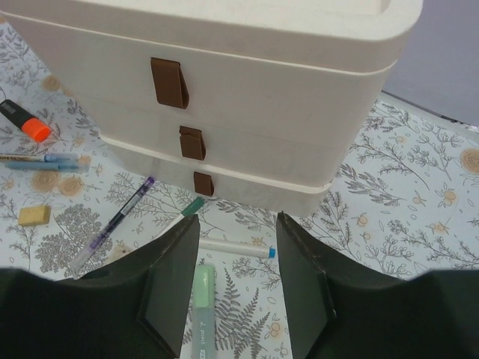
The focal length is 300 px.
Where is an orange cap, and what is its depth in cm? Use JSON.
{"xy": [34, 127], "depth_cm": 42.2}
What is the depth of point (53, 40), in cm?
20.1
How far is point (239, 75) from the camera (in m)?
0.180
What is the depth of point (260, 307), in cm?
32.1
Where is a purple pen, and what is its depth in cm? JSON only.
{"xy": [88, 250], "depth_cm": 35.8}
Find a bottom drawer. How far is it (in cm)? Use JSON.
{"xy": [296, 200], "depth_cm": 31.7}
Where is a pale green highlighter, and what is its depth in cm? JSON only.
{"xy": [203, 282], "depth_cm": 31.6}
